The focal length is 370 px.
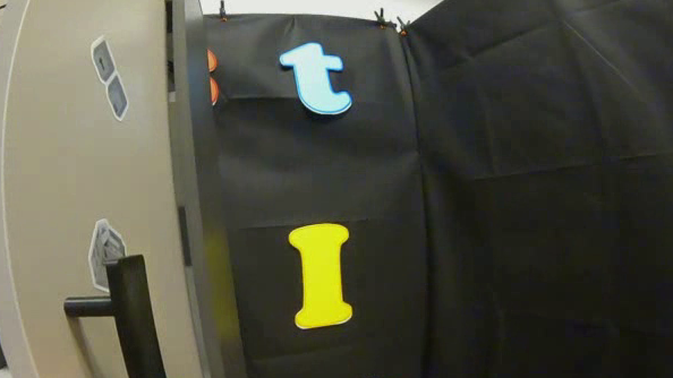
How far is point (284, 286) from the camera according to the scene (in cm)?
99.7

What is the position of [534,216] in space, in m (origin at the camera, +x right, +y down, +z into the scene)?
(0.481, 0.059, 0.784)

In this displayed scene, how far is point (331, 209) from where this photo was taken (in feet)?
3.489

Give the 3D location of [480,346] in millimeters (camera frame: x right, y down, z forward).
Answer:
(439, 487, 898)

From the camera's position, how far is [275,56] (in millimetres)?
1090

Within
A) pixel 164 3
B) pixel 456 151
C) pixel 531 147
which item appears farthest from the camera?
pixel 456 151

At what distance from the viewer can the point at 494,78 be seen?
88.0cm

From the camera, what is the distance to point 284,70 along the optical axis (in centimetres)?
108.5

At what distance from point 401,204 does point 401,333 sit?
471 millimetres

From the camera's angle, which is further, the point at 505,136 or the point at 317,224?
the point at 317,224

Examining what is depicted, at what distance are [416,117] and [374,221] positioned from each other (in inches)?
16.74

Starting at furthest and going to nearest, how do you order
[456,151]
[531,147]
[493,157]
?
[456,151] → [493,157] → [531,147]

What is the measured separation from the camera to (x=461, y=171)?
1014mm

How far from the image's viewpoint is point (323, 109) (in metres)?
1.086

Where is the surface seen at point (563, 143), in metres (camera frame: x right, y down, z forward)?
(0.519, -0.130, 0.703)

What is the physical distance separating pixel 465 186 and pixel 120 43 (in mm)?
950

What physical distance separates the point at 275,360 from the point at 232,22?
49.05 inches

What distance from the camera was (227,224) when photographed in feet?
3.174

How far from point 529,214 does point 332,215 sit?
0.554 metres

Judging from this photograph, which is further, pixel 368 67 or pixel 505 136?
pixel 368 67

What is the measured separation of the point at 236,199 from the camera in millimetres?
983

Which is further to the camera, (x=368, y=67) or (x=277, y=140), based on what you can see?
(x=368, y=67)

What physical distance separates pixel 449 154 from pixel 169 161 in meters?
0.891
